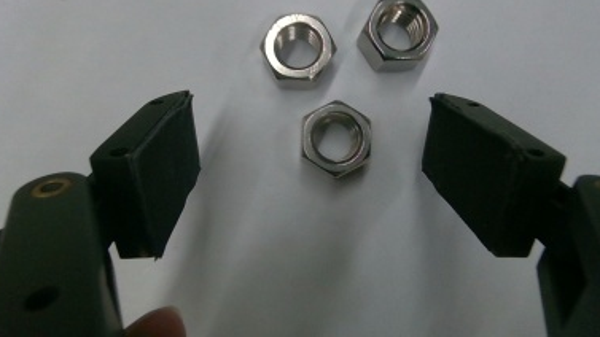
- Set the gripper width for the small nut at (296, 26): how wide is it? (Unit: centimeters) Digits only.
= 2.0
